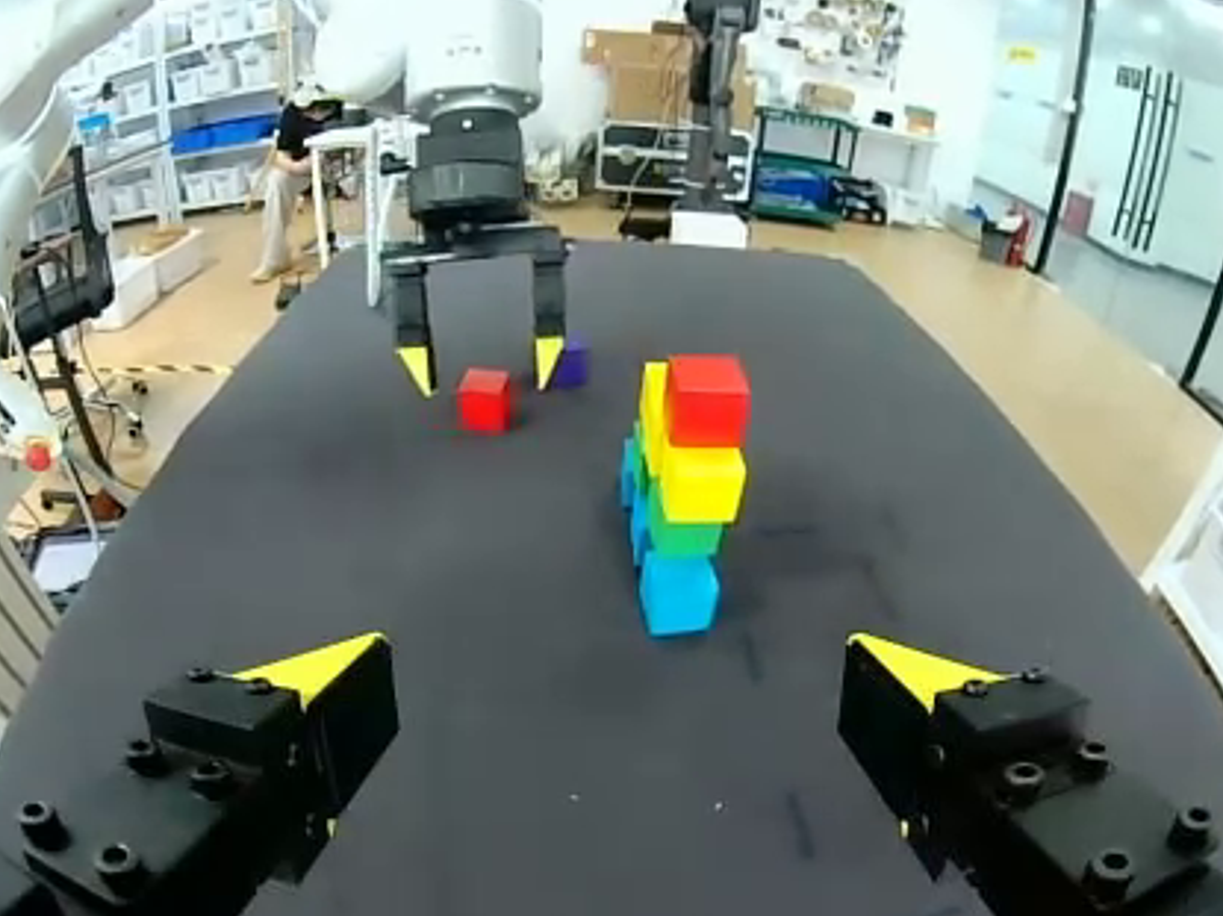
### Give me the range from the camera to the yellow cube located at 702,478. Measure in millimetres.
Maybe 260 mm.

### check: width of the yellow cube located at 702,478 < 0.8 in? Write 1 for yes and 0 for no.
0

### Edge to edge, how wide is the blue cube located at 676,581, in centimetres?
I'd say 3.5 cm.

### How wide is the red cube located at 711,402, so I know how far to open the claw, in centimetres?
My estimate is 3.3 cm.

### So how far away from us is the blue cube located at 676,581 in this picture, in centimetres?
27.9 cm.

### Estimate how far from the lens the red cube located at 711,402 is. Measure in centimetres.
25.3 cm, roughly.

